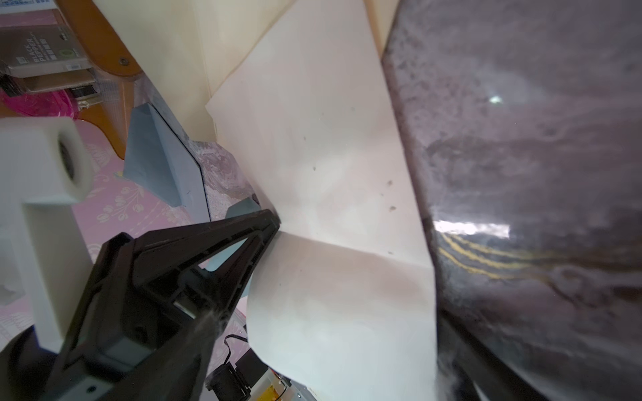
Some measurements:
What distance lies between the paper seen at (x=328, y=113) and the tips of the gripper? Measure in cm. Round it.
About 8 cm
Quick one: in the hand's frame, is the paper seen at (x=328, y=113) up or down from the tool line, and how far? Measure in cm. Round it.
Up 8 cm
